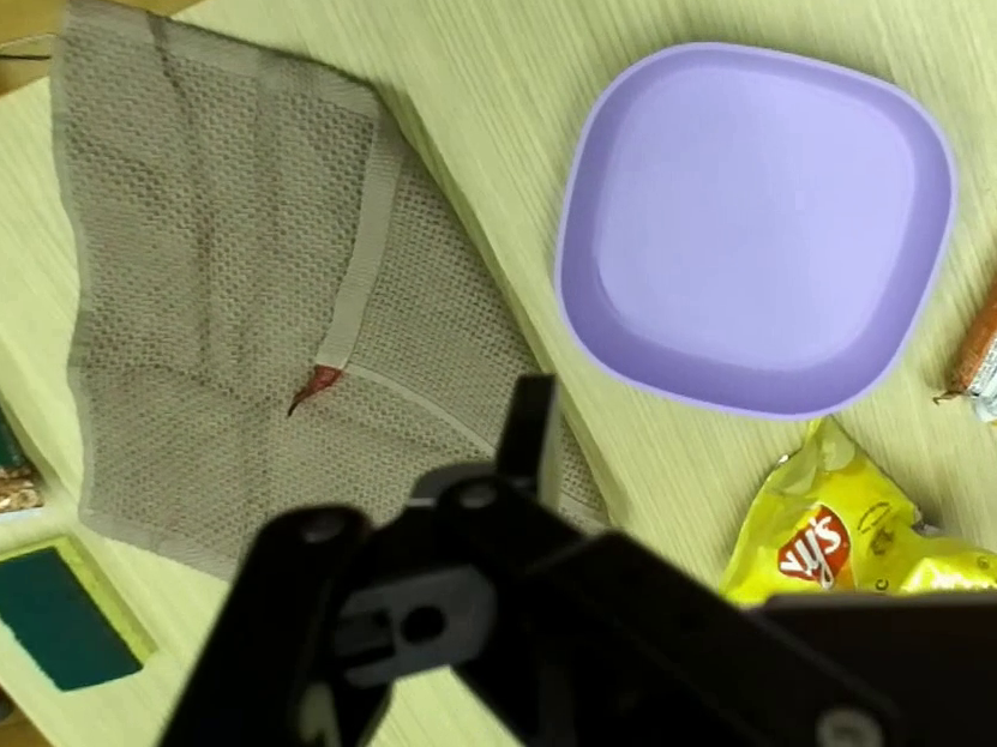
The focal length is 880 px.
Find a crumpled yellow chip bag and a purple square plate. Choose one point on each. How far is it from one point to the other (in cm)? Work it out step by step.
Crumpled yellow chip bag: pixel (840, 525), depth ≈ 47.2 cm
Purple square plate: pixel (754, 220), depth ≈ 45.3 cm
Gap in the image plane ≈ 17.0 cm
Depth gap = 47.2 - 45.3 = 1.9 cm
Total distance = sqrt(gap in the image plane^2 + depth gap^2) = sqrt(17.0^2 + 1.9^2) = 17.1 cm
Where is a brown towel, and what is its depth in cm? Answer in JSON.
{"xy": [228, 281], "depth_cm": 49.3}
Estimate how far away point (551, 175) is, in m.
0.456
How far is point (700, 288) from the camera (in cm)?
47.0
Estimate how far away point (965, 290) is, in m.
0.459
